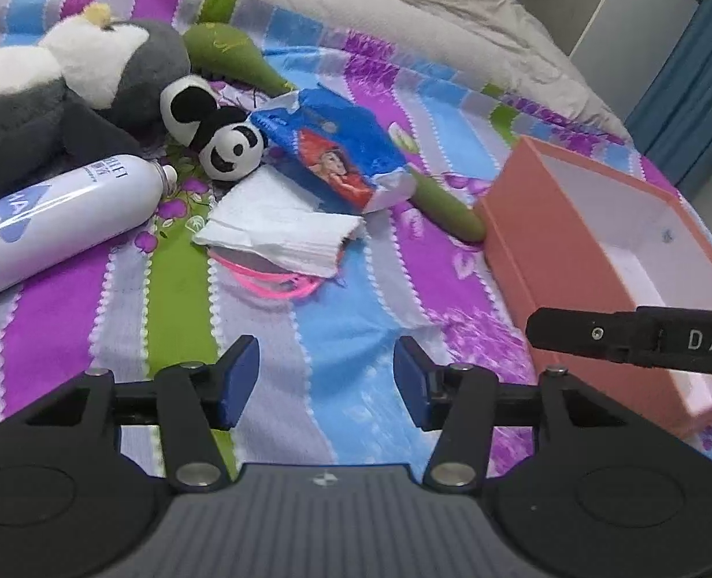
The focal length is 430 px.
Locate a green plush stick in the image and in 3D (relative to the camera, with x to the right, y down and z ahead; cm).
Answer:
(242, 55), at (-13.5, -28.0, 45.5)

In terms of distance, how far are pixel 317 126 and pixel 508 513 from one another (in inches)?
15.31

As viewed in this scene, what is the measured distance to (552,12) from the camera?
5.509 ft

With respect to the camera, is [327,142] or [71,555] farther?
[327,142]

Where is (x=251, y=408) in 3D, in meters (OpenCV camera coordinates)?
(-0.062, 0.073, 0.249)

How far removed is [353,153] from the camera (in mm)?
386

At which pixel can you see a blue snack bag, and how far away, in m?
(340, 149), 0.375 m

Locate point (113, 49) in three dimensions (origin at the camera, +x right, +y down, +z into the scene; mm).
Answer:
(-201, -196, 277)

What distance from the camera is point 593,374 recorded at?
0.296 meters

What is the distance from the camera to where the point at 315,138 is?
0.371 meters

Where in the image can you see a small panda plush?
(218, 129)

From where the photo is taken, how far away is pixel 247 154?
1.108ft

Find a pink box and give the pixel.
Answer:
(611, 252)

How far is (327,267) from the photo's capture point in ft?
1.015

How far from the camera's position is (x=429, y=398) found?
11.1 centimetres

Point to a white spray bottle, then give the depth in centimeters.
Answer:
(28, 228), 21.9 centimeters

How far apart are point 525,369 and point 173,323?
26.9cm

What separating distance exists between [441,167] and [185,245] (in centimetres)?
33.1

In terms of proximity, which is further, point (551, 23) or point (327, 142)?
point (551, 23)

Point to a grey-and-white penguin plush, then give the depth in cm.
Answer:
[10,108], 21.5 cm

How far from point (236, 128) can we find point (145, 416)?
0.987ft

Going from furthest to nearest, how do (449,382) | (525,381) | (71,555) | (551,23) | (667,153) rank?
(667,153) > (551,23) > (525,381) > (449,382) > (71,555)

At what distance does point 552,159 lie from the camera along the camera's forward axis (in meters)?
0.419
